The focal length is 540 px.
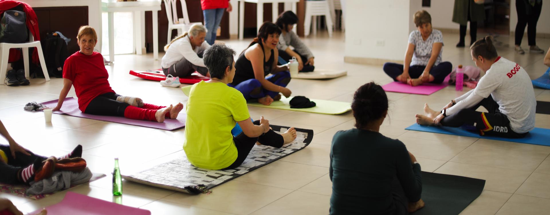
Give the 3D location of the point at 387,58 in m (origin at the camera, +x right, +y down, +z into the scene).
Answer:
(1.63, -0.71, 7.81)

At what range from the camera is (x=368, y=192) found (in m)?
2.10

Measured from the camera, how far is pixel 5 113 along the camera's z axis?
15.1 ft

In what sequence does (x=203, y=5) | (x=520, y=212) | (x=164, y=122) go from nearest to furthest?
(x=520, y=212)
(x=164, y=122)
(x=203, y=5)

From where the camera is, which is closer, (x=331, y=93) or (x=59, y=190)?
(x=59, y=190)

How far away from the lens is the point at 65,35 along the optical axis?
7.11 m

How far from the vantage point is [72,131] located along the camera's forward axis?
4055 mm

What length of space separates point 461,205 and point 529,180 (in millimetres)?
658

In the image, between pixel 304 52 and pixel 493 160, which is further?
pixel 304 52

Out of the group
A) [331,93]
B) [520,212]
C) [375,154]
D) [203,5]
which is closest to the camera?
[375,154]

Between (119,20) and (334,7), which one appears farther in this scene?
(334,7)

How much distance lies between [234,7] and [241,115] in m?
8.76

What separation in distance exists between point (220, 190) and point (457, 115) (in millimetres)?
2017

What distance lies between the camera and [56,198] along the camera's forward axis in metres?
2.71

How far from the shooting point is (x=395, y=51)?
25.3ft

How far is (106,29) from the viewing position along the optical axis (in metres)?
9.02

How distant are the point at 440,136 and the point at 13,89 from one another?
14.5ft

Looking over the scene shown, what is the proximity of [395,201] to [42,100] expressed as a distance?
4.09 meters

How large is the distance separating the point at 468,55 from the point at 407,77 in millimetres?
2852

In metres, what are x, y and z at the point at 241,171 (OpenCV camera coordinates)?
(-0.19, 0.37, 3.12)

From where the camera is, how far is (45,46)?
6.54 m

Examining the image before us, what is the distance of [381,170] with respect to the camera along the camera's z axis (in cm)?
208

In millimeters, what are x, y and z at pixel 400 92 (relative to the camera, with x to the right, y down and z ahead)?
(1339, -158, 5750)
